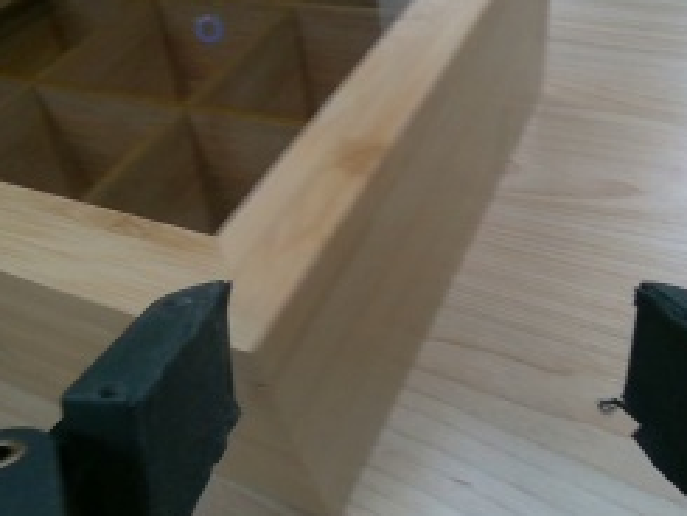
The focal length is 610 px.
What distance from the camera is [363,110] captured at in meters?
0.155

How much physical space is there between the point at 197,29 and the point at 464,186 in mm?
130

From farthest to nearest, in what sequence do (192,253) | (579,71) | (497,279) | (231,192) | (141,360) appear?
(579,71) → (497,279) → (231,192) → (192,253) → (141,360)

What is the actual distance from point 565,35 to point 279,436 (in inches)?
11.40

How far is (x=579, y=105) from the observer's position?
0.286m

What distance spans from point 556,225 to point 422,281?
0.077 m

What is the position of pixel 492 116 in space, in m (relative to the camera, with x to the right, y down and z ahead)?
(0.054, -0.051, 0.221)

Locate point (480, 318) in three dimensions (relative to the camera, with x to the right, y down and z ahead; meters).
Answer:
(0.048, 0.021, 0.211)

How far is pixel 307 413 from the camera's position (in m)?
0.137

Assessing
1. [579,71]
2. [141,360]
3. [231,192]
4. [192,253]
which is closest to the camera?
[141,360]

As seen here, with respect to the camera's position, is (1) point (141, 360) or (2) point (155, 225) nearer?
(1) point (141, 360)

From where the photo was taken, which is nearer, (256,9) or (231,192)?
(231,192)

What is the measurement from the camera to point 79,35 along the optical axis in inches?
11.17

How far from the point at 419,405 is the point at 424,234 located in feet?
0.181

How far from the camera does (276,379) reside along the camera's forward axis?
12.0 cm

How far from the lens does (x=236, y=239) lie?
5.13 inches

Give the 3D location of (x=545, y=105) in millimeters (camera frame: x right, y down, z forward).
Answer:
(97, -73, 291)

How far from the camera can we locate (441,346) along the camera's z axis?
0.206 metres

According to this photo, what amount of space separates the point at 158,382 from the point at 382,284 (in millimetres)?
99

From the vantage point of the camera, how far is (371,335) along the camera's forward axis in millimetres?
161

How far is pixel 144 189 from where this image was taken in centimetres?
18.3

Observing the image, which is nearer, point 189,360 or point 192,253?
point 189,360
